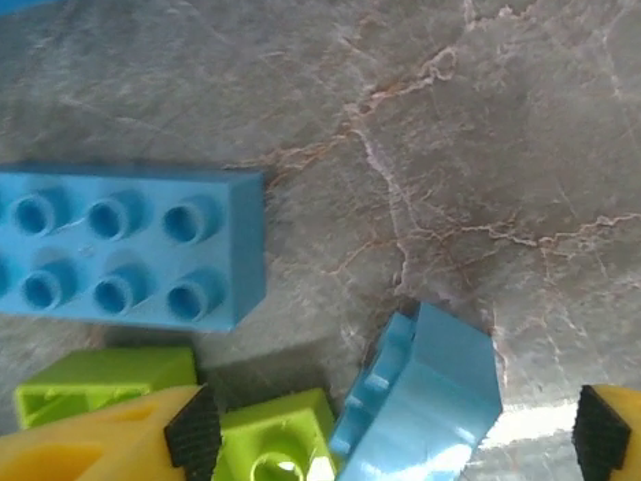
The estimated depth of the small light blue brick from the camera is 10cm.
